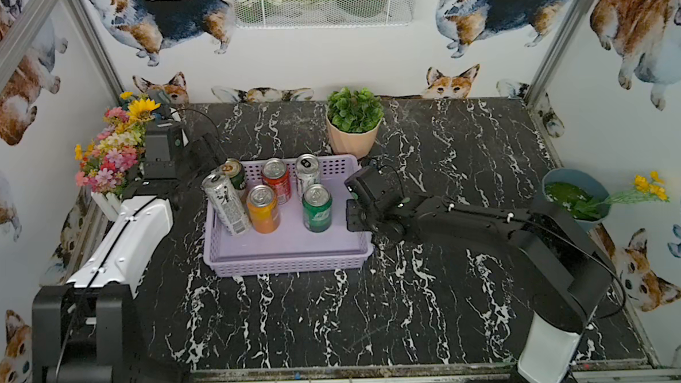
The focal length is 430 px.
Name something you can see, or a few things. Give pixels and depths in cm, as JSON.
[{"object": "blue pot with moss", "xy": [598, 194], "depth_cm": 91.5}, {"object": "yellow artificial flower stem", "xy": [645, 187], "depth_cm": 82.5}, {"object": "green plant in pink pot", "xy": [353, 117], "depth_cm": 101.9}]
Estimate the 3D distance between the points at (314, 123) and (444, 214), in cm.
61.5
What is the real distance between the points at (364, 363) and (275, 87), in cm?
75.1
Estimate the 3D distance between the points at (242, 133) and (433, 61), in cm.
56.0
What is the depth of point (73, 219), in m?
0.988
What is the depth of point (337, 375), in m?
0.807
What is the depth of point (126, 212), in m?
0.579
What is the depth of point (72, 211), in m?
0.998
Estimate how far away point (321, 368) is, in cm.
81.3
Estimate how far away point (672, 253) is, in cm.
81.2
